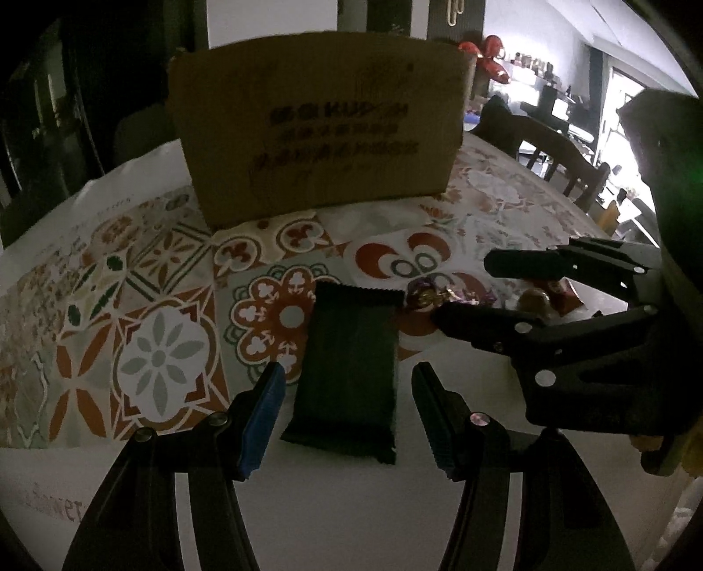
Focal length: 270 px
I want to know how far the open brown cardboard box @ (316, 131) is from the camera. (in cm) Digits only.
16.6
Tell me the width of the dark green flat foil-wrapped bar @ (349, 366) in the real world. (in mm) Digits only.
46
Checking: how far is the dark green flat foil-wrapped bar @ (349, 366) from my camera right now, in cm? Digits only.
12.7
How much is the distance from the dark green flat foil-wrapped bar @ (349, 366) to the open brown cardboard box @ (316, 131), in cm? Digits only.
15.9
